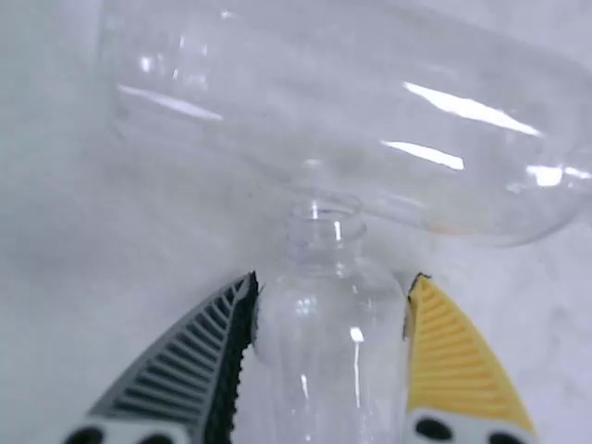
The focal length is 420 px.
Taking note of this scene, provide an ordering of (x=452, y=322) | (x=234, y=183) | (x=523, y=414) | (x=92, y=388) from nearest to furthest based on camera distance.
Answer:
(x=523, y=414)
(x=452, y=322)
(x=234, y=183)
(x=92, y=388)

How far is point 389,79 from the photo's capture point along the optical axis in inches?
4.37

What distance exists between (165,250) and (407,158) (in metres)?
0.078

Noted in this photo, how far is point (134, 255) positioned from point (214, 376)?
5.8 centimetres

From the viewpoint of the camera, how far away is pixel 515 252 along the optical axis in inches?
4.94

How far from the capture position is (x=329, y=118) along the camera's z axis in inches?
4.52

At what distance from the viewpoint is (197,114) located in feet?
0.380

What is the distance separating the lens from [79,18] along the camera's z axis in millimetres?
109

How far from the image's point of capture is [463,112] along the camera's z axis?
0.371 feet

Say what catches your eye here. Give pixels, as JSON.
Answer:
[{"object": "clear bottle", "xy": [324, 343]}]

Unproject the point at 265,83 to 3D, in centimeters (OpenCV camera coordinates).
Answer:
(-0.9, -3.8, 11.3)

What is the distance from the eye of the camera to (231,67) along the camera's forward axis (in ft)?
0.366

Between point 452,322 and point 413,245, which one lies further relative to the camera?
point 413,245

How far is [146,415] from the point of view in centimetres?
7.7

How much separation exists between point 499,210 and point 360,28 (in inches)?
2.53

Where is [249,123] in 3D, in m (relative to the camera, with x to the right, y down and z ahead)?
(-0.013, -0.028, 0.116)

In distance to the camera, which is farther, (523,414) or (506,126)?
(506,126)

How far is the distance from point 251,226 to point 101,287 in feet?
0.174
